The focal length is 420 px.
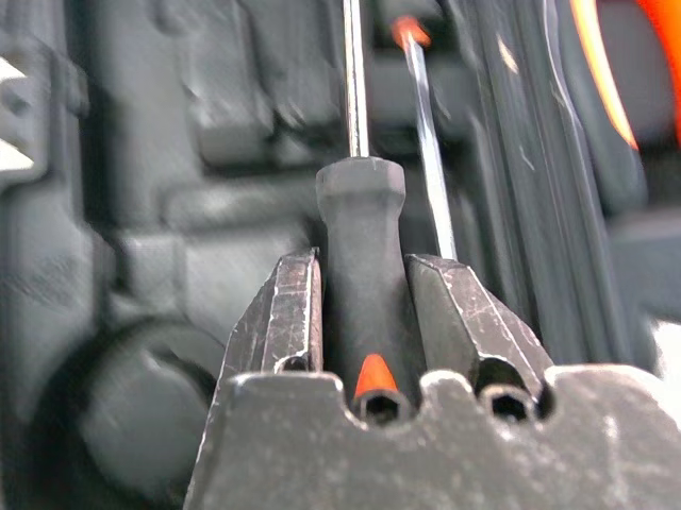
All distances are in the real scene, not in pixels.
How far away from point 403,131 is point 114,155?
8.5 centimetres

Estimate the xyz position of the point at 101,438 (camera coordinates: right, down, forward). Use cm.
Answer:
(-5.5, 4.4, 9.8)

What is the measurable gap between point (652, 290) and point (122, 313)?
0.469 ft

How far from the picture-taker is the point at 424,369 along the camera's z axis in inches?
3.27

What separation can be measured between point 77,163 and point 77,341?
0.049m

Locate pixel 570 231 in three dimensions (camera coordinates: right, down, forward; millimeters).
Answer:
(65, -6, 115)

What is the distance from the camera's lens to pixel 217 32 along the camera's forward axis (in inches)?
4.82

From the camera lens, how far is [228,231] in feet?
0.377

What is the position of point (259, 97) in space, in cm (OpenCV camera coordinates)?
(-2.1, -4.4, 11.8)

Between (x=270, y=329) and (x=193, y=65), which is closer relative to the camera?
(x=270, y=329)

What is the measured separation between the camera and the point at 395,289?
0.090 meters

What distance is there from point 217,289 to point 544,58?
116 mm

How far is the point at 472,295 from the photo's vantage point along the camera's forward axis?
0.074 metres

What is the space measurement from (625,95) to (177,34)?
142mm

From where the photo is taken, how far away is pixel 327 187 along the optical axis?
0.095 meters

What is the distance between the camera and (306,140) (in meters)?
0.120

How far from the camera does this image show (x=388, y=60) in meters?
0.127

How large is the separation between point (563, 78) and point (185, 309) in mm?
127

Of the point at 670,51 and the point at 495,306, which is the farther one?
the point at 670,51

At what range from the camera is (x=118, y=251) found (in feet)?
0.366

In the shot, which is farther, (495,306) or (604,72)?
(604,72)
